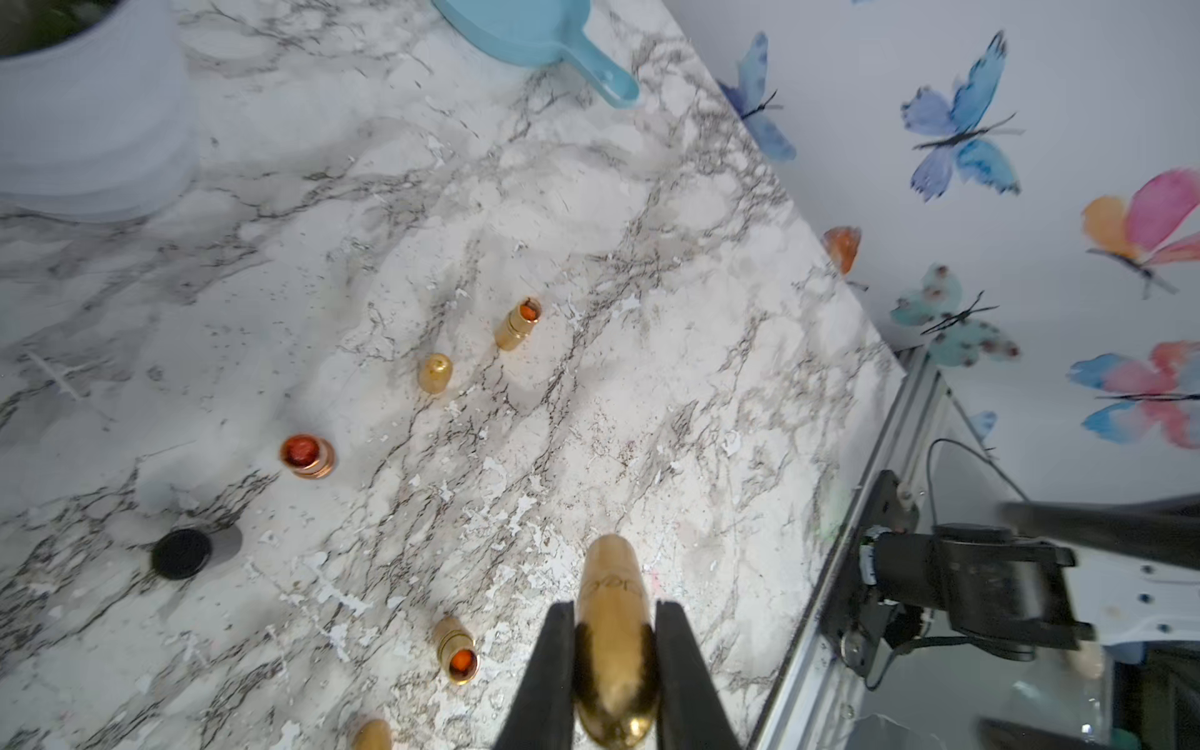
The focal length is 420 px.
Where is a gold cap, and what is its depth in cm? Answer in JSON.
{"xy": [614, 680], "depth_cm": 6.8}
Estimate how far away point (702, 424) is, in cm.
37.9
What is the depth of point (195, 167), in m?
0.244
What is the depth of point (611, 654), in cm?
7.3
